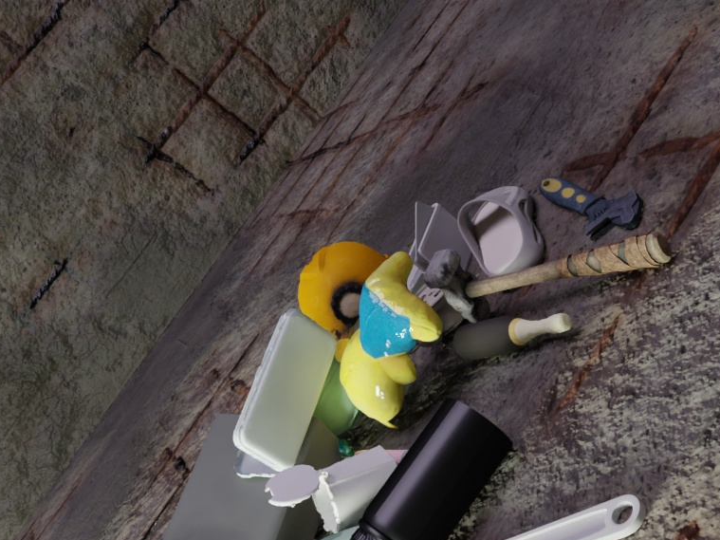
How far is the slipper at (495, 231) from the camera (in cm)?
122.9
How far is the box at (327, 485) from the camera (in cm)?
100.2
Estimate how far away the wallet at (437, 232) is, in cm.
130.7
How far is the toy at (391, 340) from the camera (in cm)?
112.2
